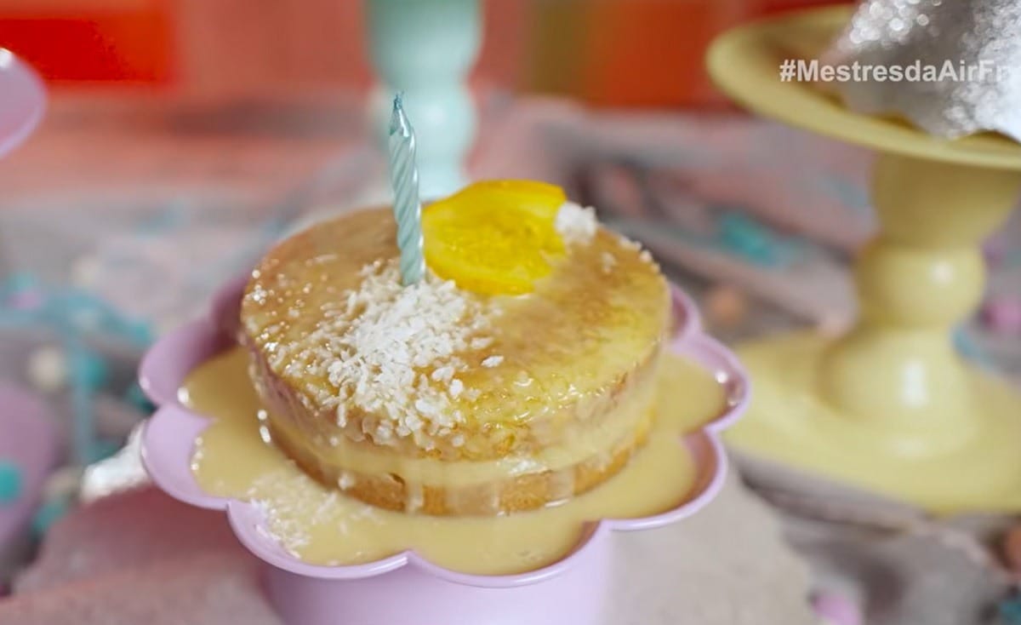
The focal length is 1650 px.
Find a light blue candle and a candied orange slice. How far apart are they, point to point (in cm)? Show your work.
Light blue candle: at (405, 195), depth: about 45.0 cm
Candied orange slice: at (494, 235), depth: about 46.7 cm
Gap in the image plane: about 2.6 cm
Depth gap = 46.7 - 45.0 = 1.7 cm
Straight-line distance = sqrt(gap in the image plane^2 + depth gap^2) = sqrt(2.6^2 + 1.7^2) = 3.1 cm
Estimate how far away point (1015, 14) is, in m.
0.52
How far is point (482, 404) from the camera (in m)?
0.42
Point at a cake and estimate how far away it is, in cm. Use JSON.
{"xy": [460, 353], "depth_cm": 43.8}
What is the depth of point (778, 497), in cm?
60.9
